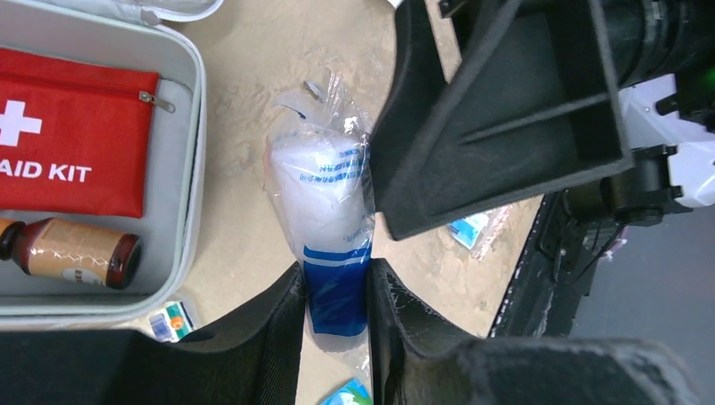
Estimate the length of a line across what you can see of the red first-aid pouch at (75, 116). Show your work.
Real size ≈ 13.1 cm
Opposite edges: (69, 213), (79, 63)
Apparent size = √((79 - 69)² + (213 - 63)²) = 150 px
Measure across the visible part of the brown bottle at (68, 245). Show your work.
Real size ≈ 4.2 cm
Opposite edges: (63, 278), (72, 222)
Apparent size = √((72 - 63)² + (278 - 222)²) = 57 px
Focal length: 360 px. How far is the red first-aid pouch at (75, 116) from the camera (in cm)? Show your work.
Distance from the camera = focal length × real size / apparent size = 360 × 13.1 / 150 = 31.4 cm
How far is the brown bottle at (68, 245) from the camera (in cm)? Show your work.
Distance from the camera = focal length × real size / apparent size = 360 × 4.2 / 57 = 26.5 cm
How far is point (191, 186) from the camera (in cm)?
27.6
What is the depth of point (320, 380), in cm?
36.3
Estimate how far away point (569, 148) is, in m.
0.124
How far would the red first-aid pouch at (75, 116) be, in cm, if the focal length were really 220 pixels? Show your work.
Distance from the camera = focal length × real size / apparent size = 220 × 13.1 / 150 = 19.2 cm
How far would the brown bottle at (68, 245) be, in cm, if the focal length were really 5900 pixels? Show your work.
Distance from the camera = focal length × real size / apparent size = 5900 × 4.2 / 57 = 434.7 cm
